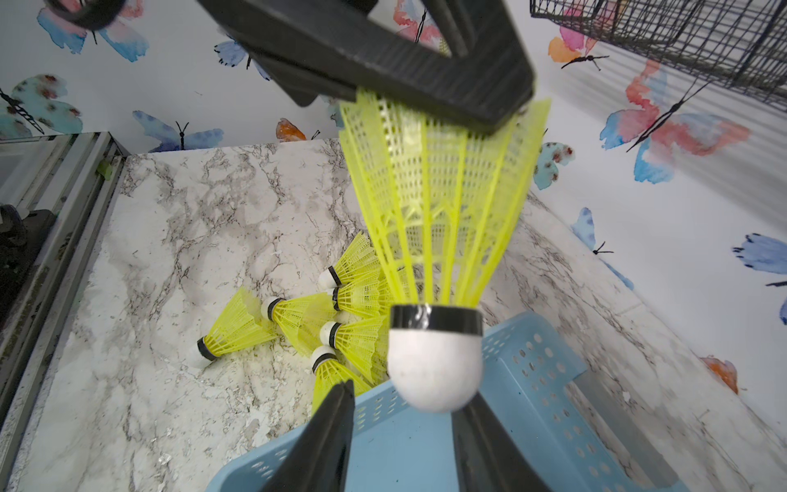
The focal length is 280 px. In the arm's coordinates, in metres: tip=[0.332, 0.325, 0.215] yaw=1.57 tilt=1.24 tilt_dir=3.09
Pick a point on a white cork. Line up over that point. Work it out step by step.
White cork: pixel (435, 366)
Spot straight below the gripper: (397, 401)
Offset right in the picture ≈ 0.003 m
Offset up in the picture ≈ -0.004 m
Picture right, in the arm's axes = (cos(yaw), sin(yaw)) = (cos(1.57), sin(1.57)) = (0.001, 1.000)
Picture up, in the arm's axes = (-sin(yaw), cos(yaw)) = (-1.000, 0.001)
Move = offset right × picture right + offset up × picture up = 0.003 × (0.001, 1.000) + (-0.004) × (-1.000, 0.001) = (0.004, 0.003) m
Goal = tip + move = (0.332, 0.325) + (0.004, 0.003) = (0.336, 0.328) m
Length of the move = √(0.004² + 0.003²) = 0.005 m
Lined up to begin with (within 0.02 m)? 0.005 < 0.02, so yes
